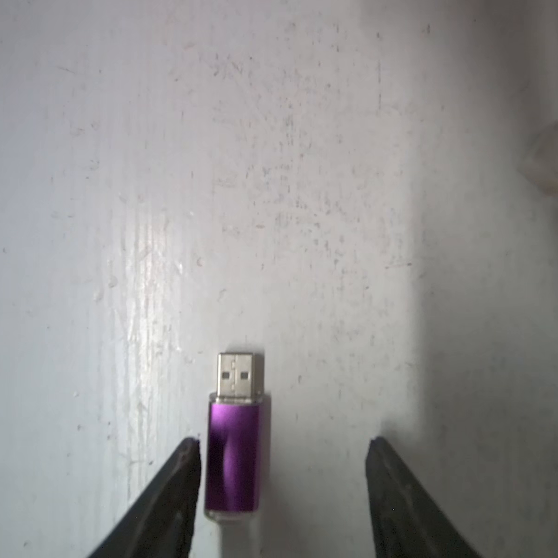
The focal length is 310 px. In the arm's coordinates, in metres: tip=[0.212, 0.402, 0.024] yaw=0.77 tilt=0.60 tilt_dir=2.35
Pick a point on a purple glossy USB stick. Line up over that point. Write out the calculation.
Purple glossy USB stick: at (230, 464)
Spot straight below the gripper: (285, 441)
Offset right in the picture ≈ -0.018 m
Offset up in the picture ≈ -0.004 m
Picture right, in the arm's axes = (cos(yaw), sin(yaw)) = (cos(0.77), sin(0.77)) = (0.718, 0.696)
Picture up, in the arm's axes = (-sin(yaw), cos(yaw)) = (-0.696, 0.718)
Move = offset right · picture right + offset up · picture up = -0.018 · (0.718, 0.696) + (-0.004) · (-0.696, 0.718) = (-0.010, -0.015) m
Goal = tip + move = (0.212, 0.402) + (-0.010, -0.015) = (0.202, 0.387) m
Length of the move = √((-0.010)² + (-0.015)²) = 0.018 m
Already lined up (within 0.02 m)? 0.018 < 0.02, so yes
